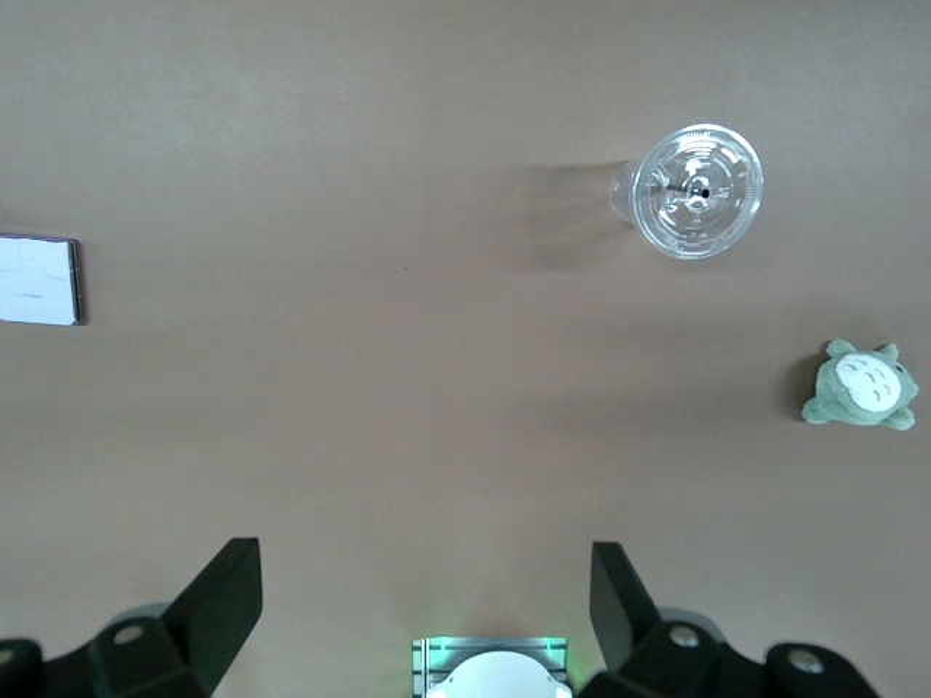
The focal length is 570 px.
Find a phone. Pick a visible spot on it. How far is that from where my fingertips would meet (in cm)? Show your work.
Where the fingertips would meet: pixel (432, 556), depth: about 16.4 cm
Phone: pixel (40, 279), depth: about 54.8 cm
Forward = object depth - fingertip depth = 54.8 - 16.4 = 38.4 cm
Right of the fingertips: about -41.1 cm
Down from the fingertips: about -13.0 cm
Straight-line distance = sqrt(forward^2 + right^2 + down^2) = sqrt(38.4^2 + (-41.1)^2 + (-13.0)^2) = 57.7 cm
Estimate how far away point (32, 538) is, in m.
0.650
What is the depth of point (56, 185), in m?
0.541
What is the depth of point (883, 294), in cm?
59.5
